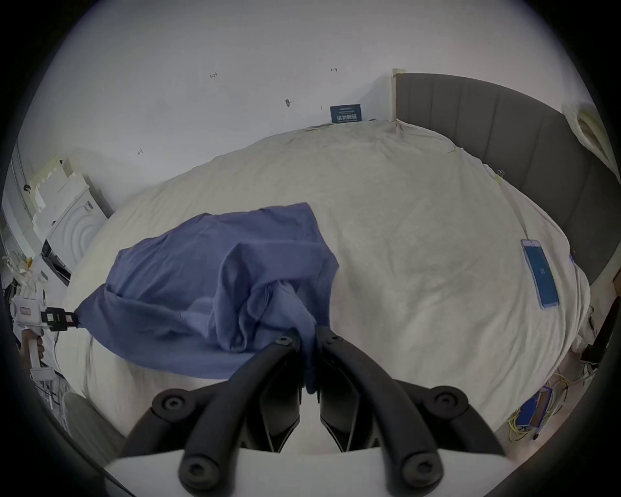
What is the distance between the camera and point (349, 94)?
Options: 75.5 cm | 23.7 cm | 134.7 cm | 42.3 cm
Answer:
75.5 cm
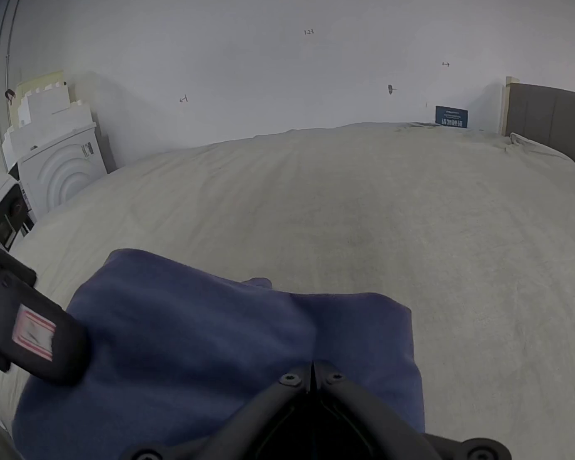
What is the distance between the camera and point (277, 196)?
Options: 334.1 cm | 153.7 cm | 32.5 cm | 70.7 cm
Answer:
32.5 cm
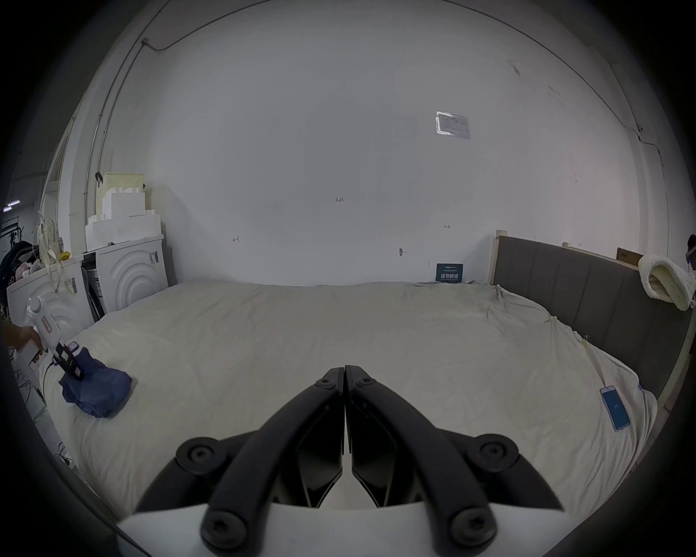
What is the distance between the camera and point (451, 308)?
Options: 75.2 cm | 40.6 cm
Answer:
75.2 cm
